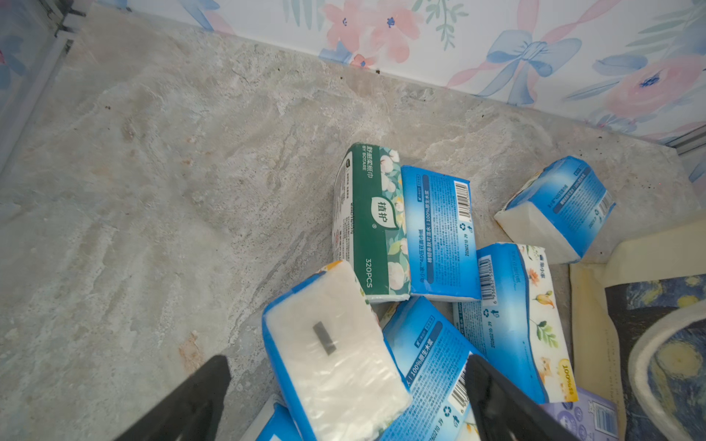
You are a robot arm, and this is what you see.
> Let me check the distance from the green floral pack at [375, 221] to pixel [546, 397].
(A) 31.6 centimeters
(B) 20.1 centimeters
(B) 20.1 centimeters
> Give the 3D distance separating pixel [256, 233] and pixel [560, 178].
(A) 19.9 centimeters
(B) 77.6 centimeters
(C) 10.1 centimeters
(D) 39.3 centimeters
(D) 39.3 centimeters
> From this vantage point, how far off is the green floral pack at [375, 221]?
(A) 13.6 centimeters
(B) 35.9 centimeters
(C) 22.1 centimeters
(C) 22.1 centimeters
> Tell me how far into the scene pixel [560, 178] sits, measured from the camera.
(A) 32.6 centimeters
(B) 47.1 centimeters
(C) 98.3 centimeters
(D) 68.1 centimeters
(A) 32.6 centimeters
